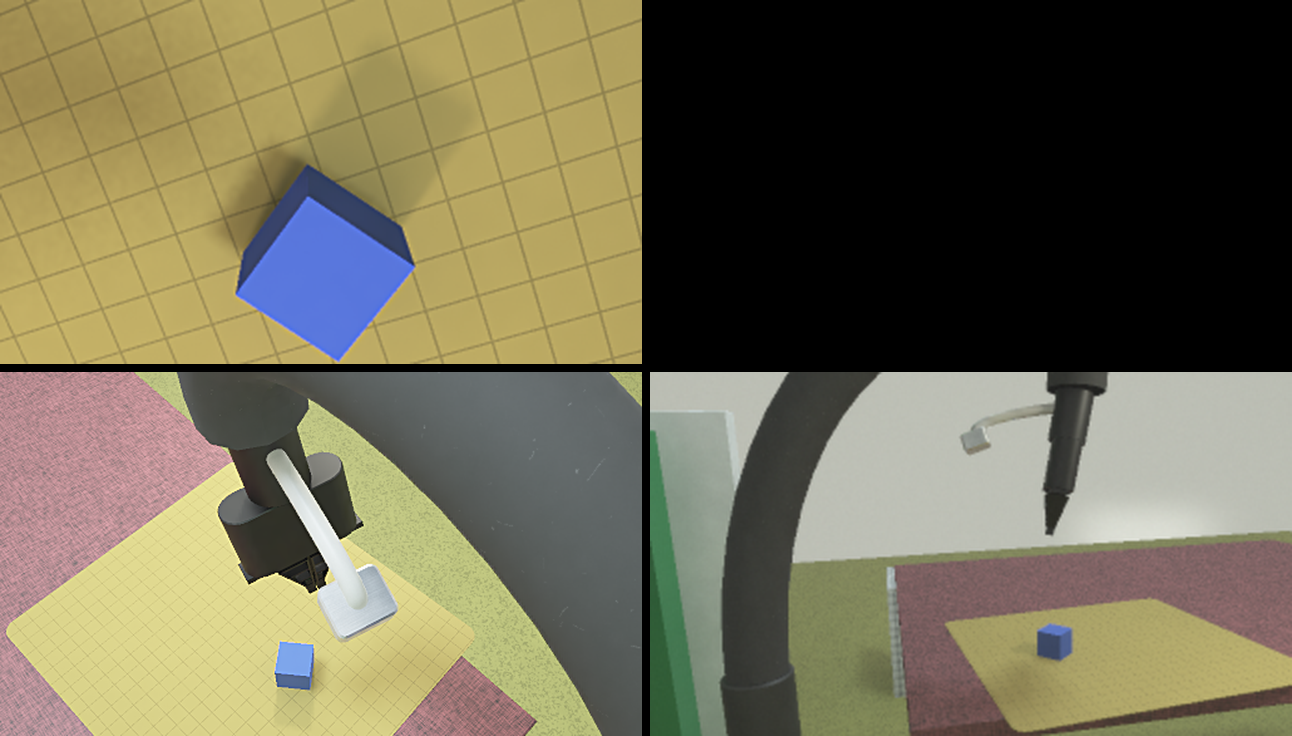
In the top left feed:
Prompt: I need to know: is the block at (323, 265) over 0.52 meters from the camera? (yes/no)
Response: no

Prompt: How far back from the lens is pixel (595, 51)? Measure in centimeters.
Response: 29.5

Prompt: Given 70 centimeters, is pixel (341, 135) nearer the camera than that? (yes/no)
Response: yes

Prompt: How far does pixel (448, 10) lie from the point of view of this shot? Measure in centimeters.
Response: 29.0

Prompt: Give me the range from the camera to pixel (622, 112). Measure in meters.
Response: 0.300

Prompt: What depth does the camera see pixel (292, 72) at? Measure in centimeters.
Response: 29.4

